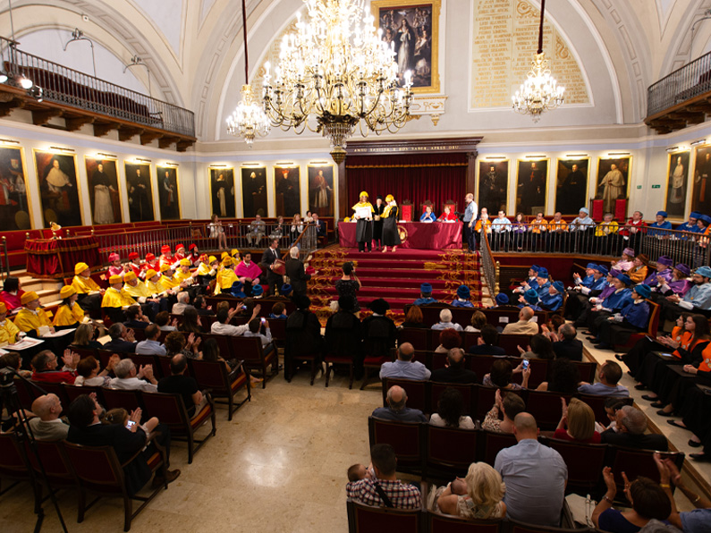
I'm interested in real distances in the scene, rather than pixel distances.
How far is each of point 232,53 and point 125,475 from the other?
55.7 ft

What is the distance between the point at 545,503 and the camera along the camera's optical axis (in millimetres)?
2702

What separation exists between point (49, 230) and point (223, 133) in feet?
26.9

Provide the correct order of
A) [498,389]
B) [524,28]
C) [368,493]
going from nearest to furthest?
[368,493]
[498,389]
[524,28]

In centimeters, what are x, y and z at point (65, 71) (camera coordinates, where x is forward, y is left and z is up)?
(1250, 897, 602)

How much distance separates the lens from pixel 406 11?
14997mm

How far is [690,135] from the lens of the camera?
12544 mm

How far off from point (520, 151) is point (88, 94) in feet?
48.1

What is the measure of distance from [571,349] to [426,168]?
1205cm

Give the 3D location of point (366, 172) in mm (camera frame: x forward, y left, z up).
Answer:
(16537, -429, 3830)

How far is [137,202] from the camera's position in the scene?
15.3 metres

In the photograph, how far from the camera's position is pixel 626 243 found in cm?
1120

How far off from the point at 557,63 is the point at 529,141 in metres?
2.81

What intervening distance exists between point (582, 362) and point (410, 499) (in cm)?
316

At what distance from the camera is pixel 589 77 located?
14462 mm

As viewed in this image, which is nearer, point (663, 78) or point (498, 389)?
point (498, 389)

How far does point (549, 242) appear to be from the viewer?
1205cm

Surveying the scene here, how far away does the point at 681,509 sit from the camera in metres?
3.67

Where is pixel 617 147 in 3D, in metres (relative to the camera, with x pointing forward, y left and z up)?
(14.64, -9.35, 4.26)

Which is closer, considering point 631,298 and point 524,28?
point 631,298

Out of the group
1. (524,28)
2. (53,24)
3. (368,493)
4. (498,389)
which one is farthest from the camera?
(524,28)

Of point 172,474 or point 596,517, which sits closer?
point 596,517

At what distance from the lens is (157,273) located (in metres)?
9.33
